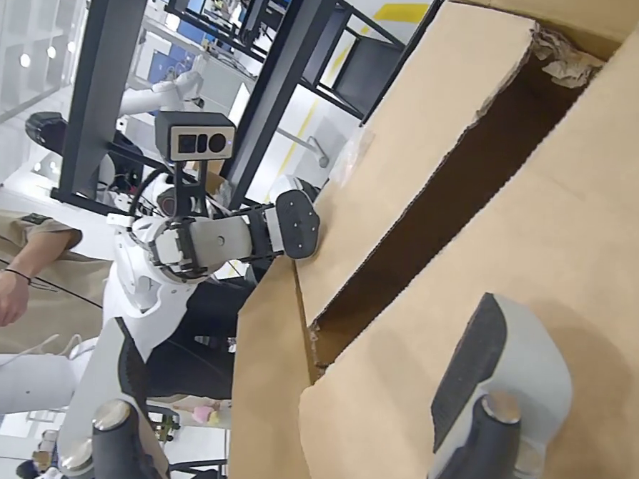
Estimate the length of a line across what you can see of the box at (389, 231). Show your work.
True size ≈ 24.3 cm
Edge pixels: (314, 347), (530, 19)
Size in the image = sqrt((530 - 314)^2 + (347 - 19)^2) = 393 px
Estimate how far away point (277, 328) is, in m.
0.31
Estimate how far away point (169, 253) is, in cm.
28.8
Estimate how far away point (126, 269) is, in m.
0.42
